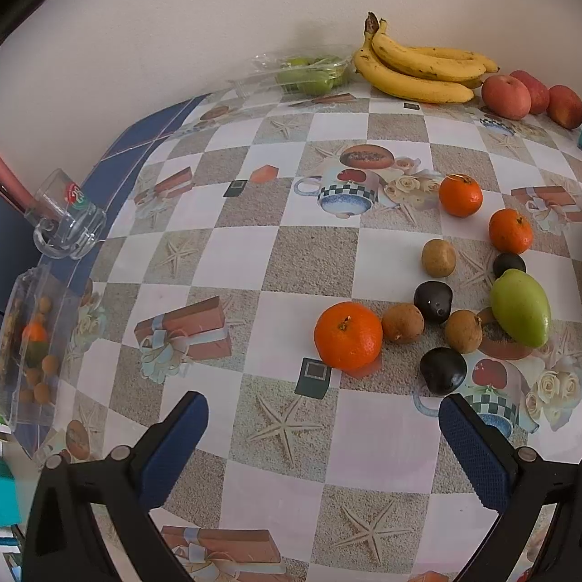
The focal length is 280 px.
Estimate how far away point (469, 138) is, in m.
0.23
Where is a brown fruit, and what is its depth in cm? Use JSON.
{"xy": [402, 323], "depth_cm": 15.6}
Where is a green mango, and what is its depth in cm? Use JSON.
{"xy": [518, 300], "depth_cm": 13.7}
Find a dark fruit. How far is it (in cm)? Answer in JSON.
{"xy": [443, 368], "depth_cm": 14.3}
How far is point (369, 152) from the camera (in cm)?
24.2
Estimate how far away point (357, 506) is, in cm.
13.7
